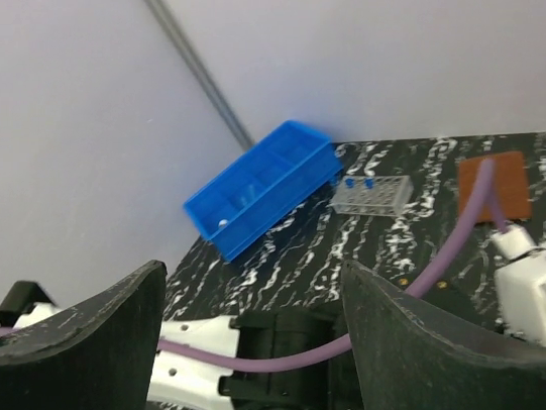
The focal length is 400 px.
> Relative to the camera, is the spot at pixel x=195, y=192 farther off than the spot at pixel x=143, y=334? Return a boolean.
true
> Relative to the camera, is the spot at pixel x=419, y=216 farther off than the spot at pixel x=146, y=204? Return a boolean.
false
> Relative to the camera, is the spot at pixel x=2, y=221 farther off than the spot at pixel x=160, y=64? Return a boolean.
false
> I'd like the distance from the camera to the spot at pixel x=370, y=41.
Around 29in.
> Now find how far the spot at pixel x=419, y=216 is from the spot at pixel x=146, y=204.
24in
